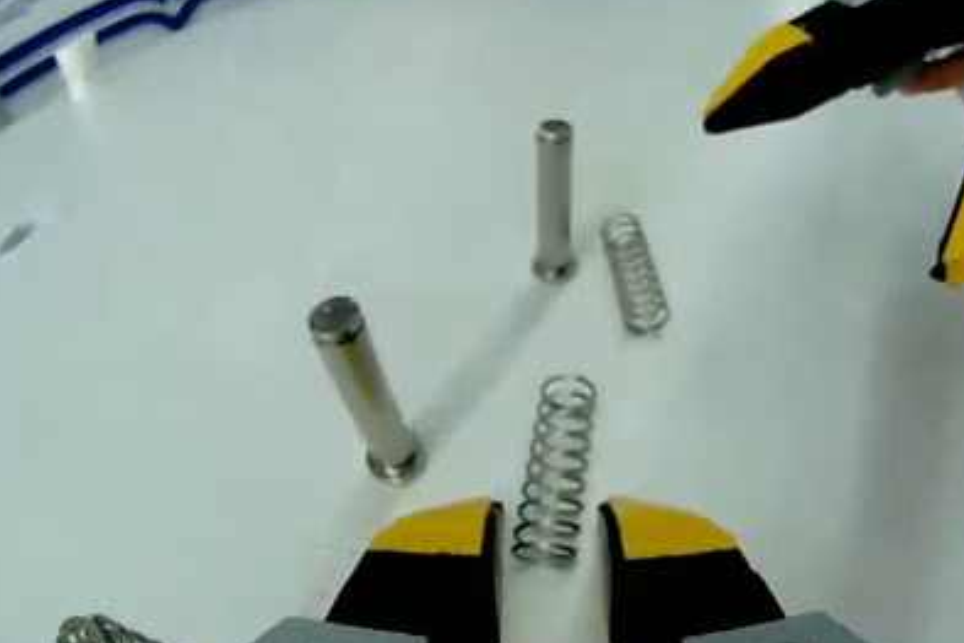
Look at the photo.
Query: I'd like to know the width of the spring at (565, 408). Use cm.
Result: 1.5cm
